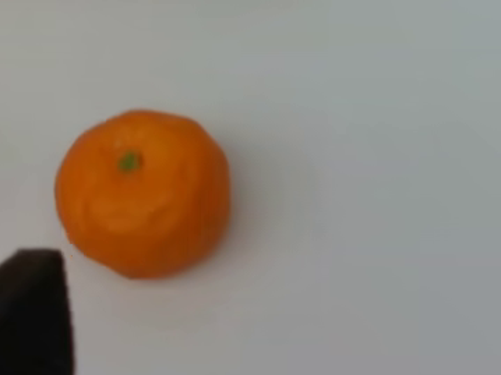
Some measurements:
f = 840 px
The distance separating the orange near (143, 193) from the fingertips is 24 centimetres.
